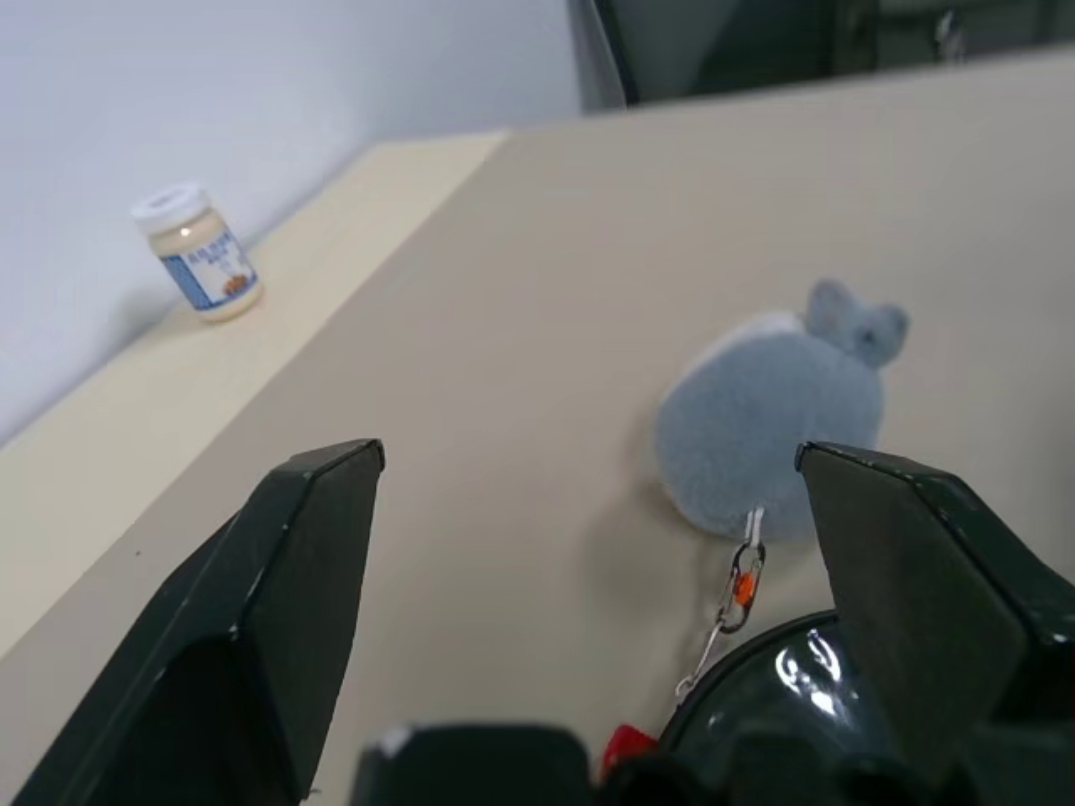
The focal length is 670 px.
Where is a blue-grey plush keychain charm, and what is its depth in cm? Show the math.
Position in the image: (790, 378)
Edge pixels: (699, 525), (853, 296)
Span in pixels = √((853 − 699)² + (525 − 296)²) = 276 px
Physical span ≈ 9.2 cm
Depth = focal length × physical span ÷ span in pixels = 670 × 9.2 ÷ 276 = 22.3 cm
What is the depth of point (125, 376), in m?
0.511
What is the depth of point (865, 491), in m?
0.085
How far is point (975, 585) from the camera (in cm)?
6.4
